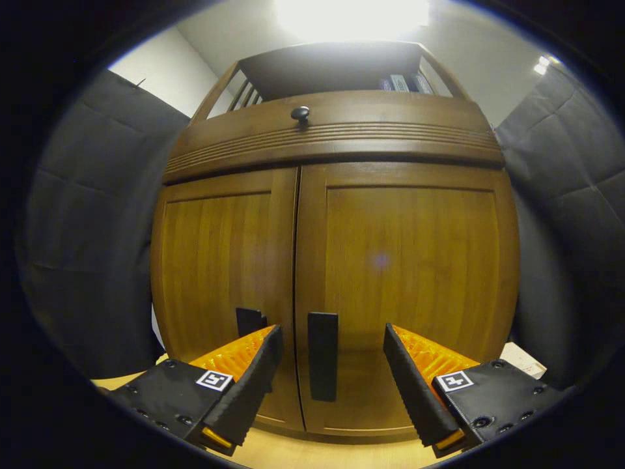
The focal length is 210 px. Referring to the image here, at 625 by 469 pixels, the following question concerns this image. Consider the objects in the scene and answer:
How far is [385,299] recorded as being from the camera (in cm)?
19.9

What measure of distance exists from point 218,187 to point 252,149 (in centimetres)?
7.6

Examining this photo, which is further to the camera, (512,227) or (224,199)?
(224,199)

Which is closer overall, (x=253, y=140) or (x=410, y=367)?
(x=410, y=367)

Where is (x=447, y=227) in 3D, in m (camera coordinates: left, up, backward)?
(-0.145, 0.010, -0.192)

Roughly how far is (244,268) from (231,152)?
190 mm

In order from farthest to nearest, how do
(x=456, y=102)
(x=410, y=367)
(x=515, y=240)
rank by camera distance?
(x=456, y=102) > (x=515, y=240) > (x=410, y=367)

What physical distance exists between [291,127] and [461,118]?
249mm

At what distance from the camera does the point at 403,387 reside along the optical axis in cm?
7.7

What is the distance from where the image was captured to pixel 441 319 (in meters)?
0.180

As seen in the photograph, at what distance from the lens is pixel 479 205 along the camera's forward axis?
18.5cm

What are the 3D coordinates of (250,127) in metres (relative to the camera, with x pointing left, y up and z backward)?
(0.101, 0.187, -0.278)

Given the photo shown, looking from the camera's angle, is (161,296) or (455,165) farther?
(161,296)

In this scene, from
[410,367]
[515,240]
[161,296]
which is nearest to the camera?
[410,367]

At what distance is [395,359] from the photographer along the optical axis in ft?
0.343

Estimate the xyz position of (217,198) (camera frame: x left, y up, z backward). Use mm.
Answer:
(133, 56, -268)

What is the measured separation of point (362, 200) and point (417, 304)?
14.1 centimetres

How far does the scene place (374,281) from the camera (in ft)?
0.672

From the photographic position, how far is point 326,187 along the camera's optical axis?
23.2cm

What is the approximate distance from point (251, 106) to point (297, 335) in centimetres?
40.6

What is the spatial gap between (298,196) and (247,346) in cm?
18.4

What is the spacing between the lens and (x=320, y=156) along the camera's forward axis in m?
0.236

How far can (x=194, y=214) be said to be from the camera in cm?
27.6
